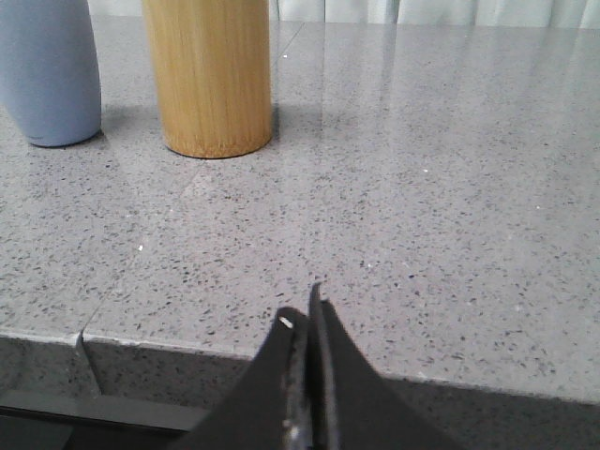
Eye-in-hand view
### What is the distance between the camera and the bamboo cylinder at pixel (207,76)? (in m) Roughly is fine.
0.29 m

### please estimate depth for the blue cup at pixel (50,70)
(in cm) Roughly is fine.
30 cm

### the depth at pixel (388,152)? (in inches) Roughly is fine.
13 in

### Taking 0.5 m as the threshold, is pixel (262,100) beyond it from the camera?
no

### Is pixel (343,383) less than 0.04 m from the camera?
no

